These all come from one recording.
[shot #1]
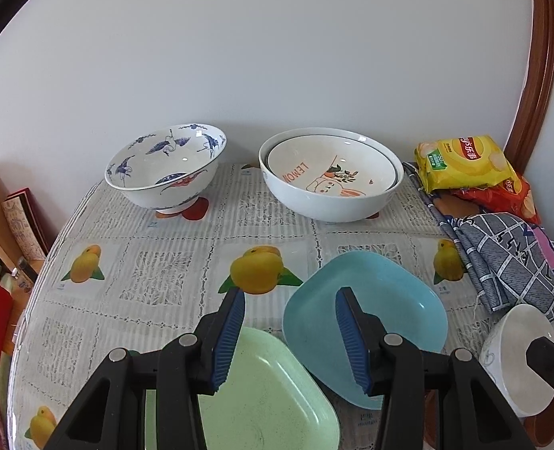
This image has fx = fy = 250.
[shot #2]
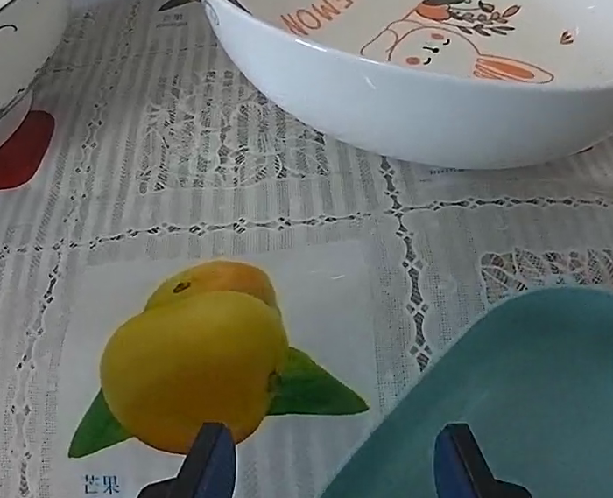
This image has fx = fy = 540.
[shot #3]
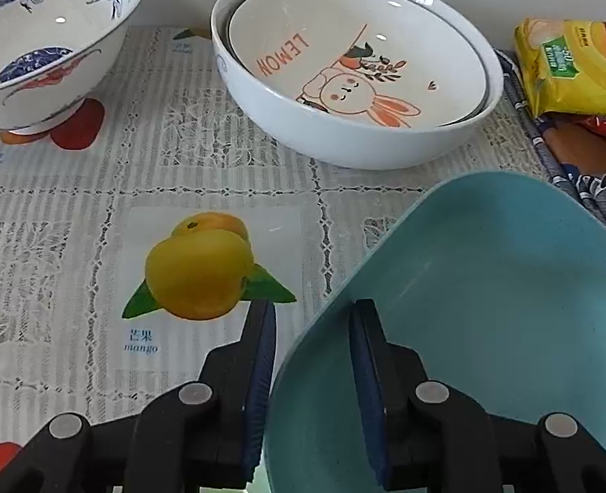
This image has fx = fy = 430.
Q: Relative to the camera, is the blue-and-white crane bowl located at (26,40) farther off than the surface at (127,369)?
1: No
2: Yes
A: 2: Yes
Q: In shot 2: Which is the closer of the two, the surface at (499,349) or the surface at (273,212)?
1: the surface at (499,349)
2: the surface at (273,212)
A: 1: the surface at (499,349)
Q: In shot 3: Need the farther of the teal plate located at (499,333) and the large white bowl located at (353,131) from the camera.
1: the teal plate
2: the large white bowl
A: 2: the large white bowl
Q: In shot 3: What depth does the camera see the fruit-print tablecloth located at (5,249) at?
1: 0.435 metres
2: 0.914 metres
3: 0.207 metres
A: 3: 0.207 metres
